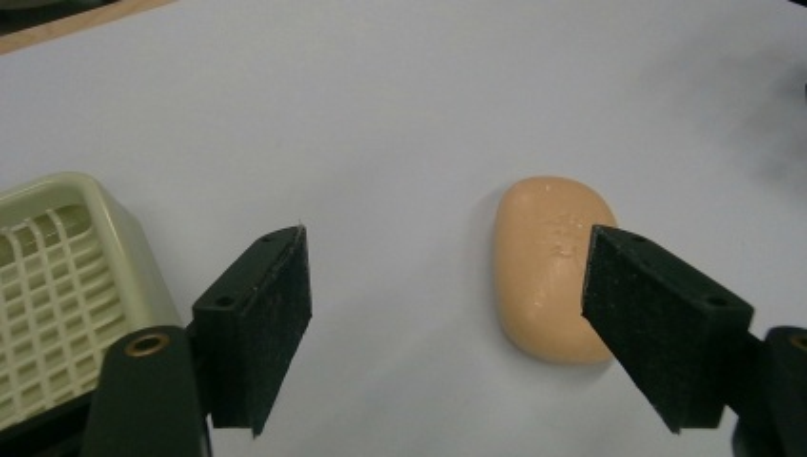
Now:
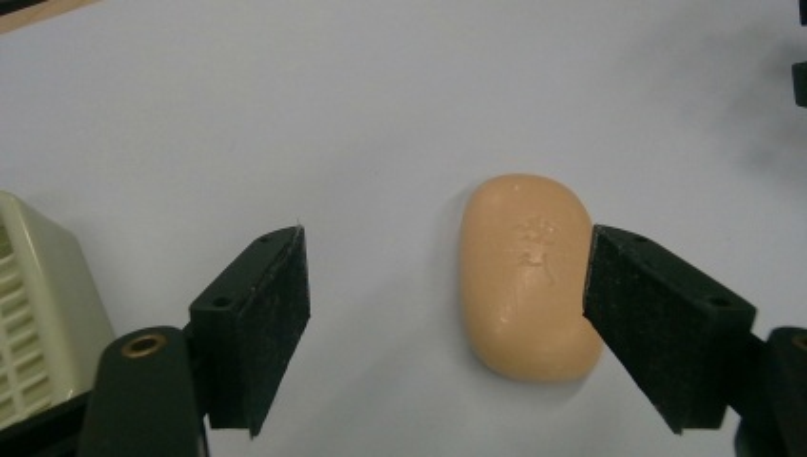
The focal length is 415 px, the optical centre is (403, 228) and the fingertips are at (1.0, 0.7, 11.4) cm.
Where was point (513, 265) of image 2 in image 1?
[545, 256]
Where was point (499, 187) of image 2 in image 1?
[531, 187]
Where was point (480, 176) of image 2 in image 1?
[512, 177]
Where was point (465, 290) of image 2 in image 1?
[499, 278]
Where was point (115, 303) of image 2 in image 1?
[173, 278]
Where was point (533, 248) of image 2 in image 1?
[564, 242]
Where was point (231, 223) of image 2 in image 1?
[274, 212]
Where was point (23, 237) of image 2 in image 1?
[102, 213]
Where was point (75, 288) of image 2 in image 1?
[144, 261]
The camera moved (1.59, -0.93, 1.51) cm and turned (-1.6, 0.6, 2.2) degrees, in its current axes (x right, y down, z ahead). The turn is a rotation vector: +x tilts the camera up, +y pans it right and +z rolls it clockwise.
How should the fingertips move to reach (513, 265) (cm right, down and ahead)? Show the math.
In image 1: (545, 256)
Lens distortion: small
Corrected for the turn = (545, 256) rotated by (1.6, -0.6, -2.2) degrees = (541, 239)
Disparity in x = 541 - 513 = 28 px
Pixels from centre = 541 - 403 = 138 px
Depth = (focal length * move right - pixels from centre * move ahead) / disparity = (415 * 1.59 - 138 * 1.51) / 28 = (659.85 - 208.38) / 28 = 451.47 / 28 = 16.1 cm
Right of the camera = (x - centre x) * depth / focal length = (513 - 403) * 16.1 / 415 = 4.3 cm
Down from the camera = (y - centre y) * depth / focal length = (265 - 228) * 16.1 / 415 = 1.4 cm
Offset = (right, down, depth) - fingertips = (4.3, 1.4, 16.1) - (1.0, 0.7, 11.4) = (3.3, 0.7, 4.7) cm
Between the fingers? no
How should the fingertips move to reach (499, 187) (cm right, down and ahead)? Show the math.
In image 1: (531, 187)
Lens distortion: small
Corrected for the turn = (531, 187) rotated by (1.6, -0.6, -2.2) degrees = (525, 171)
Disparity in x = 525 - 499 = 26 px
Pixels from centre = 525 - 403 = 122 px
Depth = (focal length * move right - pixels from centre * move ahead) / disparity = (415 * 1.59 - 122 * 1.51) / 26 = (659.85 - 184.22) / 26 = 475.63 / 26 = 18.3 cm
Right of the camera = (x - centre x) * depth / focal length = (499 - 403) * 18.3 / 415 = 4.2 cm
Down from the camera = (y - centre y) * depth / focal length = (187 - 228) * 18.3 / 415 = -1.8 cm
Offset = (right, down, depth) - fingertips = (4.2, -1.8, 18.3) - (1.0, 0.7, 11.4) = (3.2, -2.5, 6.9) cm
Between the fingers? no
